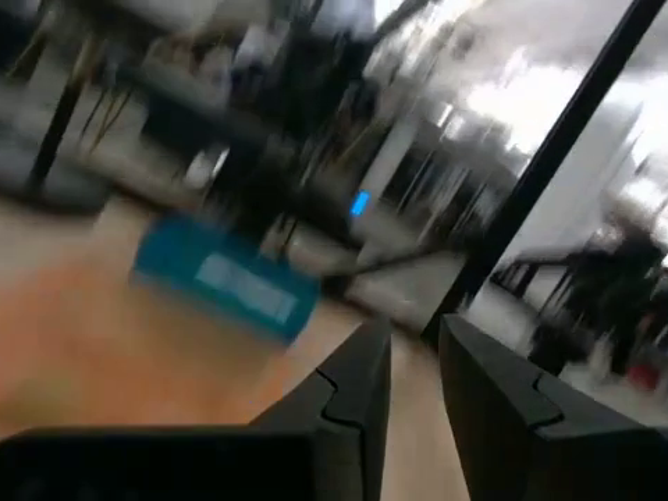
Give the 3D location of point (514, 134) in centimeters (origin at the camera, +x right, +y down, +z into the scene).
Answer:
(137.4, -88.6, 332.5)

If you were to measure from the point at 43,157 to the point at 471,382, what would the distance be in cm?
62.9

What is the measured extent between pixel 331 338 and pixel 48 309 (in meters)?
0.333

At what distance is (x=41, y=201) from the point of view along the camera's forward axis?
534 millimetres

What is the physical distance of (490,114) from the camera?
3.337 metres

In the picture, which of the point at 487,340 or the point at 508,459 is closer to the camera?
the point at 508,459

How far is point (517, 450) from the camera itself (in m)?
0.059

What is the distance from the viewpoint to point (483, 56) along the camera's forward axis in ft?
10.841

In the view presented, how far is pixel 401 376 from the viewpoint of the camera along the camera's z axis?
62.3cm

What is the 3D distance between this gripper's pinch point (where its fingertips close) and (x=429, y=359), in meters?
0.666

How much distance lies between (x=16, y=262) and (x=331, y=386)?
46.0 cm

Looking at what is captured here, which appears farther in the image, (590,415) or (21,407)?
(21,407)

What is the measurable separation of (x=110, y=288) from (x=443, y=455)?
1.280ft

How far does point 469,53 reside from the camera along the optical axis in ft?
10.851

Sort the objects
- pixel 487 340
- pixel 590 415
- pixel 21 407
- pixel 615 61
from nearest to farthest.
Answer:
pixel 590 415 → pixel 487 340 → pixel 21 407 → pixel 615 61

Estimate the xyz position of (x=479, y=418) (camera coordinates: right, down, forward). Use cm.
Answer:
(2.5, 2.8, 7.4)

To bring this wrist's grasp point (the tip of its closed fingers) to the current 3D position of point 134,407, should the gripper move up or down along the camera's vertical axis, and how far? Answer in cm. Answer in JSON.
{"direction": "down", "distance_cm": 9.4}

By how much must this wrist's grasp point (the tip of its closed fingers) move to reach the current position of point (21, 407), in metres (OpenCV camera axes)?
(-0.214, 0.077, 0.188)

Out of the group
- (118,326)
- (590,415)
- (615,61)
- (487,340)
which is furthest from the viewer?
(615,61)

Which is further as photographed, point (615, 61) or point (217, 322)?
point (615, 61)

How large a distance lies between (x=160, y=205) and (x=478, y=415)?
0.718 metres

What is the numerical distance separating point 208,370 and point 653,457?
0.423 m

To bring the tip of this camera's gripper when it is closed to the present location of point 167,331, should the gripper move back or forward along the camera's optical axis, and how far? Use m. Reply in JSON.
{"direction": "forward", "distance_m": 0.338}

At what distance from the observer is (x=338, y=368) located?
0.077 meters

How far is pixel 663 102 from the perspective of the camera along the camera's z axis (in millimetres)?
3068

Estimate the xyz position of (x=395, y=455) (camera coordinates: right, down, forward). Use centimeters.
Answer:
(6.2, 20.4, 44.1)

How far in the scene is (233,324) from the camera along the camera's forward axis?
51.7 centimetres
